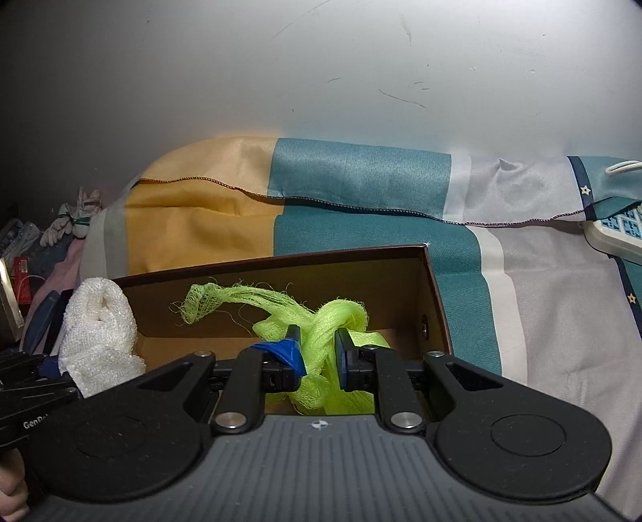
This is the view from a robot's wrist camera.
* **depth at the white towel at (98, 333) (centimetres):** 18
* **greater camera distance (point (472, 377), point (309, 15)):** point (309, 15)
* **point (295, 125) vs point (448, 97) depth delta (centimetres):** 7
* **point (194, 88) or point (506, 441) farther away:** point (194, 88)
